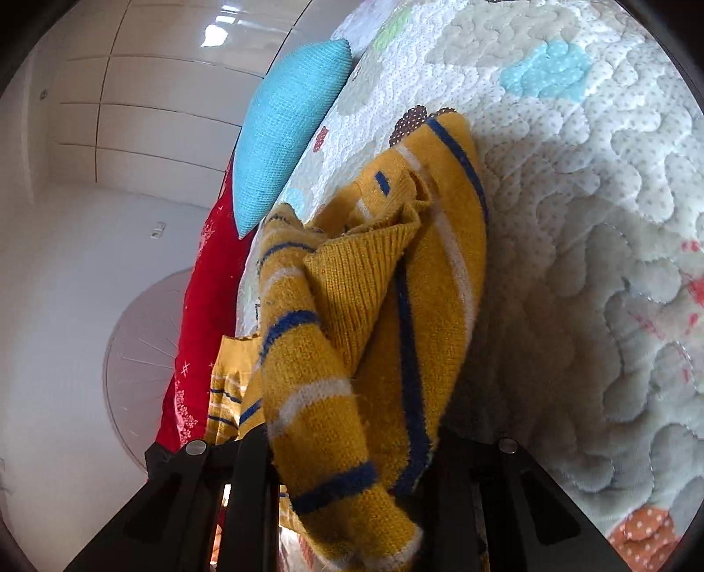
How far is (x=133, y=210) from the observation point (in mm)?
1677

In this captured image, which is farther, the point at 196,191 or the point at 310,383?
the point at 196,191

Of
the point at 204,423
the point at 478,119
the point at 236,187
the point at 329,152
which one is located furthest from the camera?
the point at 204,423

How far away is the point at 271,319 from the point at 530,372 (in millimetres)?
89

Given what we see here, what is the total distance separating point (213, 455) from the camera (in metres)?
0.071

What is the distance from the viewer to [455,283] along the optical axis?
85mm

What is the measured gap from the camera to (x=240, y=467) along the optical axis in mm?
63

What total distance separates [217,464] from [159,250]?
2.169 meters

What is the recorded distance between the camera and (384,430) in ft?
0.233

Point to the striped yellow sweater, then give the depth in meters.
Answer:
(388,282), 0.087 meters

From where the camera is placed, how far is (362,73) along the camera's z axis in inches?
9.91

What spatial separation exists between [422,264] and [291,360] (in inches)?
2.07

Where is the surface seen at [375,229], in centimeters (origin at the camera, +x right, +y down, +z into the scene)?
(1.0, -2.8, 9.7)

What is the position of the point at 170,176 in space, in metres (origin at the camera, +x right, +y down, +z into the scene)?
(-1.512, -1.087, 1.767)

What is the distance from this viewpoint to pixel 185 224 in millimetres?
1932

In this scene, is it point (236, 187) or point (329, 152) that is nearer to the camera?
point (329, 152)

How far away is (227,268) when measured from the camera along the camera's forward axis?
725mm

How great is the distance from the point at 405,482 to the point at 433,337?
4.5 centimetres
